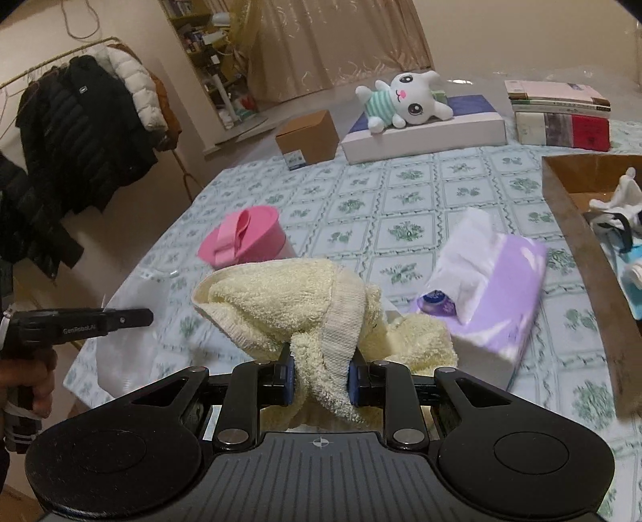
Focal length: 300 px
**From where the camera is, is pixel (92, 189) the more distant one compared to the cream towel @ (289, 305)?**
yes

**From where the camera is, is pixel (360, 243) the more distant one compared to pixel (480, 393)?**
yes

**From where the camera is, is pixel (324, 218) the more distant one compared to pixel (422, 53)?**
no

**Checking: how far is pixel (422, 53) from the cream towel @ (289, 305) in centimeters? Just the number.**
209.4

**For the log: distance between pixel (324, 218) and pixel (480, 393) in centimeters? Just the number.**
45.3

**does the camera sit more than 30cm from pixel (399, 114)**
yes

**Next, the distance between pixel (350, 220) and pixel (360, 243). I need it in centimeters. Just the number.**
6.6

